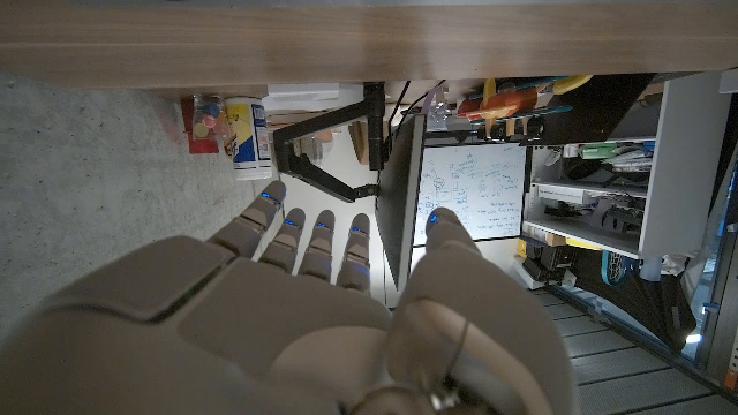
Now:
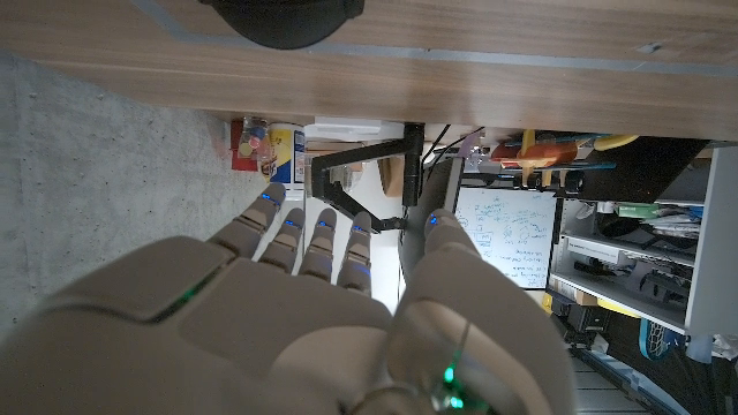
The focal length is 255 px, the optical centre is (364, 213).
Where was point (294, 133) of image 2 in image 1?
[252, 107]
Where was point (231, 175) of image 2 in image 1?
[191, 160]
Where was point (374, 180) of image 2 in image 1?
[346, 150]
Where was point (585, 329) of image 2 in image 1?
[555, 267]
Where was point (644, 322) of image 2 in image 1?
[605, 253]
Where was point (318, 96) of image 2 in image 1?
[262, 60]
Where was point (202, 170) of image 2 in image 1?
[156, 157]
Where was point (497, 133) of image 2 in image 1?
[461, 86]
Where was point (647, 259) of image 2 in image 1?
[607, 196]
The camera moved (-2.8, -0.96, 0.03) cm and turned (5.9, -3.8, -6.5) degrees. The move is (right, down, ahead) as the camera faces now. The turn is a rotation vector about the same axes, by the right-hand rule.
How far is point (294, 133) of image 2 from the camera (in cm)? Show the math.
Same point in image 1: (252, 107)
Lens distortion: small, but non-square pixels can throw off triangulation
Depth ≈ 75.5 cm
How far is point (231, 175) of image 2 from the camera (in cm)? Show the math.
Same point in image 1: (191, 160)
Lens distortion: small
With the camera's turn undone = (191, 160) rotated by (-5.9, 3.8, 6.5) degrees = (223, 171)
Disparity in x = 223 - 231 = -8 px, too small to triangulate
Depth ≈ 84.8 cm
